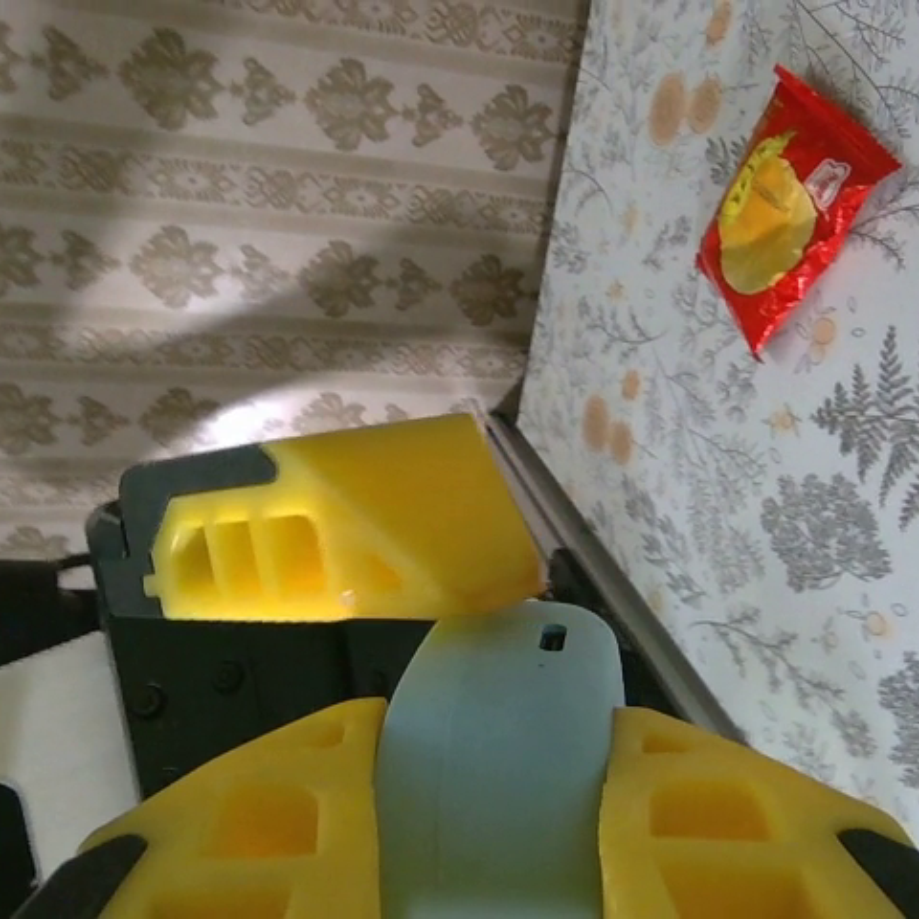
Q1. Tell me how long the red wrapper near column 810, row 167 is, end to end.
A1. Roughly 9.2 centimetres

Q2. Distance of the red wrapper near column 810, row 167 from the lens?
A2. Roughly 29.9 centimetres

